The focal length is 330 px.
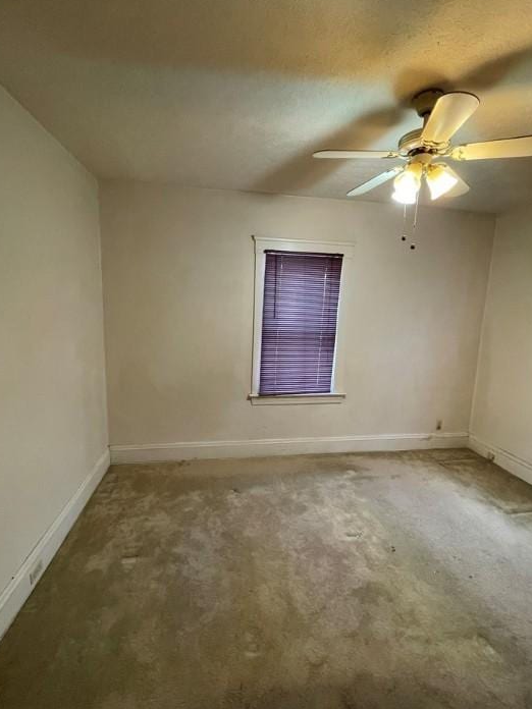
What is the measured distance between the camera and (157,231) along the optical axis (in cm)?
279

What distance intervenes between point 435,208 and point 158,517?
3.65 meters

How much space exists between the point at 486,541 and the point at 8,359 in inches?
122

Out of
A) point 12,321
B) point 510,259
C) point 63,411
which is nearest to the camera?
point 12,321

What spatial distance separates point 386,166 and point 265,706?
9.66 feet

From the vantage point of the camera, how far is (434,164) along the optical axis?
1584mm

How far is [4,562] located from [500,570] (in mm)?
2727

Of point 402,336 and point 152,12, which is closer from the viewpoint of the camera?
point 152,12

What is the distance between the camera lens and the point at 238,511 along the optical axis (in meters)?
2.45

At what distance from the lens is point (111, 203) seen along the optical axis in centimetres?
270

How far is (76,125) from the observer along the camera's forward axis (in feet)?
5.96

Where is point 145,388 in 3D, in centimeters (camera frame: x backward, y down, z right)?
(-301, 31, -111)

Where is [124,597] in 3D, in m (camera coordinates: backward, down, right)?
(-1.73, 1.27, -0.74)

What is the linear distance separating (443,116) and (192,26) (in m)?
0.94

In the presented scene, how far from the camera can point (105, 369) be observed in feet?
9.54

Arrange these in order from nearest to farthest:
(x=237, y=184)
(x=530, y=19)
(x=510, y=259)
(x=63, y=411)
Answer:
(x=530, y=19), (x=63, y=411), (x=237, y=184), (x=510, y=259)

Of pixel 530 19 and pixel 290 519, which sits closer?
pixel 530 19

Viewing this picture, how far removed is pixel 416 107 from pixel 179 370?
249 centimetres

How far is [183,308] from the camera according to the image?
2.94m

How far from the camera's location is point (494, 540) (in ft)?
7.51

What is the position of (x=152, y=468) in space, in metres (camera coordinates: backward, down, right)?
(-3.02, 1.04, -1.04)

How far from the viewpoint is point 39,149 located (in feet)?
5.86
